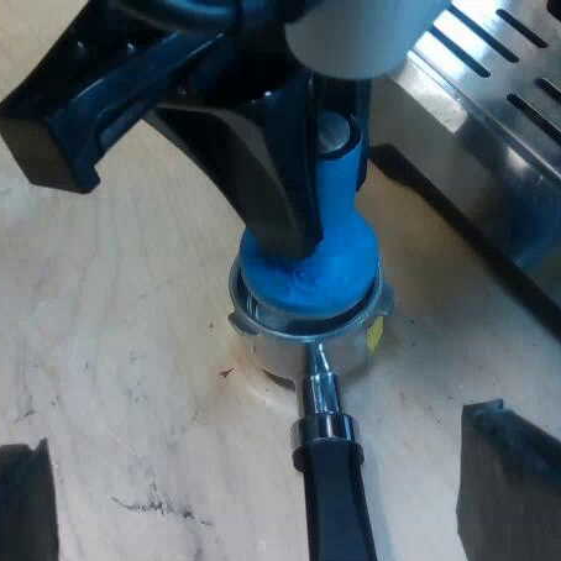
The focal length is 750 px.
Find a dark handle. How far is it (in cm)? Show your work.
Position in the image: (342, 556)
Edge pixels: (307, 522), (367, 514)
Size in the image = √((367 - 307)² + (522 - 514)²) = 61 px
Actual size ≈ 2.1 cm
Depth = focal length × actual size / size in the image = 750 × 2.1 / 61 = 25.8 cm
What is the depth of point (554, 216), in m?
0.280
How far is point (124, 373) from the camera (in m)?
0.316
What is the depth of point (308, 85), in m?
0.195
